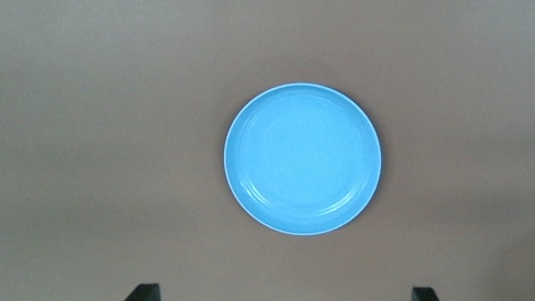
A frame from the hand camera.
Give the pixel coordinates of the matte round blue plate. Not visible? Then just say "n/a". (302, 158)
